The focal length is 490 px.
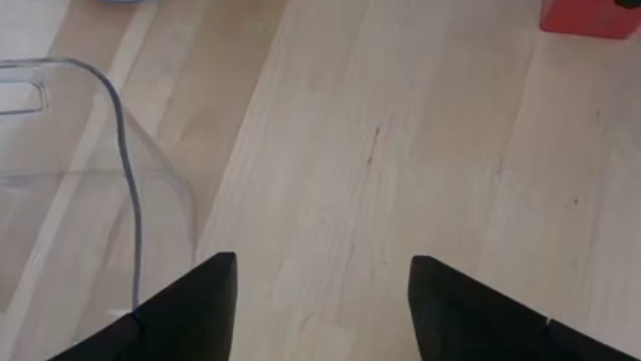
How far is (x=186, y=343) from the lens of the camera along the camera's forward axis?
0.221 ft

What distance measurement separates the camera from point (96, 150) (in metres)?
0.281

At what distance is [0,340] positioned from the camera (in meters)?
0.256

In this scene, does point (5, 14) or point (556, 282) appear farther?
point (5, 14)

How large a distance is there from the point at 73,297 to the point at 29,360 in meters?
0.041

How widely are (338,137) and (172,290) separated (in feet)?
0.645

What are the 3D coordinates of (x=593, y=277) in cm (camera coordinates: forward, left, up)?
(24.4, -12.8, -4.6)

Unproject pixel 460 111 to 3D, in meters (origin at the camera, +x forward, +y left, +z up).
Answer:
(0.270, -0.074, 0.036)

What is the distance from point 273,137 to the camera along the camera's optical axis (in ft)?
0.901

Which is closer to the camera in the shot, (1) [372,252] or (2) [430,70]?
(1) [372,252]

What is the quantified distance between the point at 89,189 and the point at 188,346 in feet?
0.779

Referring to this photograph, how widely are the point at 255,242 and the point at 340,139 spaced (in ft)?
0.238

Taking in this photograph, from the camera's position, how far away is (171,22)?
0.299m

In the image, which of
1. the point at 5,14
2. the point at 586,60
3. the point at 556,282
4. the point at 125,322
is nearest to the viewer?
the point at 125,322

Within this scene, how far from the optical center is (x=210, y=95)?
28.4 cm

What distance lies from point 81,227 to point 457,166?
20.9cm

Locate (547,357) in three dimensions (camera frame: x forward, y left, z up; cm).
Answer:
(6.5, -2.9, -2.3)

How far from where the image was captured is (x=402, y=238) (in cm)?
25.5

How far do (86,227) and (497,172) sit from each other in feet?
0.739

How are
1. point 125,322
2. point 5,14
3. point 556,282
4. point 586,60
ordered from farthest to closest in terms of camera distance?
1. point 5,14
2. point 586,60
3. point 556,282
4. point 125,322

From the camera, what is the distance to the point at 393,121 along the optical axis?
27.2cm

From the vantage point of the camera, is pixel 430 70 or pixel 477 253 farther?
pixel 430 70

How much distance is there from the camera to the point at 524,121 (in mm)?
266
